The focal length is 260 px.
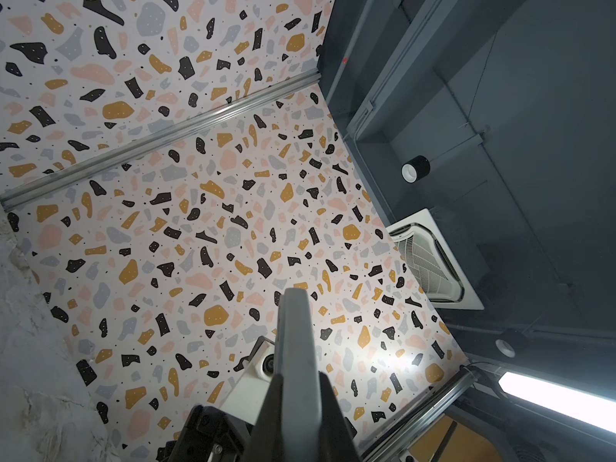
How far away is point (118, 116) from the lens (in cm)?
61.8

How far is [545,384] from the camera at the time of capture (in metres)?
0.631

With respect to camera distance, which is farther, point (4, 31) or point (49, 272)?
point (49, 272)

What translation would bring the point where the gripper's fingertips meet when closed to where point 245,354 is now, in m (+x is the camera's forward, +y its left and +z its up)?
(0.624, 0.176, -0.274)

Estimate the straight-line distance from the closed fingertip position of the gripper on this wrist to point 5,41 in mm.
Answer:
643

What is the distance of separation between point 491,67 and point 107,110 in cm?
261.1

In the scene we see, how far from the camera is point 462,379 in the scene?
0.803 meters

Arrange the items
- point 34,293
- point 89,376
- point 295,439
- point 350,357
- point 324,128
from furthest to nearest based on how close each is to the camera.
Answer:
point 324,128
point 350,357
point 89,376
point 34,293
point 295,439

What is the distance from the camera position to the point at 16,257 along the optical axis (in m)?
0.534

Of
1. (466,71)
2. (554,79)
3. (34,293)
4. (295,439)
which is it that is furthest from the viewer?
(466,71)

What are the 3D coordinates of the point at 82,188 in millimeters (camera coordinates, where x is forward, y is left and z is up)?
(681, 612, 108)

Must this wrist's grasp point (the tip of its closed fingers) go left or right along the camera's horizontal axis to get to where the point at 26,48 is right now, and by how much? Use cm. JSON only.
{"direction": "left", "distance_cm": 45.4}

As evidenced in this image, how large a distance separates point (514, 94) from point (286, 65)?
213.3cm

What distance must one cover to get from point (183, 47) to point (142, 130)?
24.6cm

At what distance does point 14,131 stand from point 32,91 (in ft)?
0.347

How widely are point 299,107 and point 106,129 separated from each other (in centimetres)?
56.3

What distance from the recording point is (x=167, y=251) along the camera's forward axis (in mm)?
714

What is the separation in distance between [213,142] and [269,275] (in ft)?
1.389

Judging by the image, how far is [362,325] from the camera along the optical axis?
2.735 ft

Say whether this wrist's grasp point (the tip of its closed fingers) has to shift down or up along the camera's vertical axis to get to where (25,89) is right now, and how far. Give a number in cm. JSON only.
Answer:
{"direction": "up", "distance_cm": 29.6}

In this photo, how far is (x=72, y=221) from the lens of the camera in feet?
2.162

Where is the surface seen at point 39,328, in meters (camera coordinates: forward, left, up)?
(0.498, 0.553, -0.186)

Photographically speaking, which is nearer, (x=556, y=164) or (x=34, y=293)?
(x=34, y=293)

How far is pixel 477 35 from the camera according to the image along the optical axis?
2.130 m

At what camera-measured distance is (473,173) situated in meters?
2.628

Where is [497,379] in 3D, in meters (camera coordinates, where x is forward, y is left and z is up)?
(0.719, -0.522, -0.382)

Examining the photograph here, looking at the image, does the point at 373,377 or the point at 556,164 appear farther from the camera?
the point at 556,164
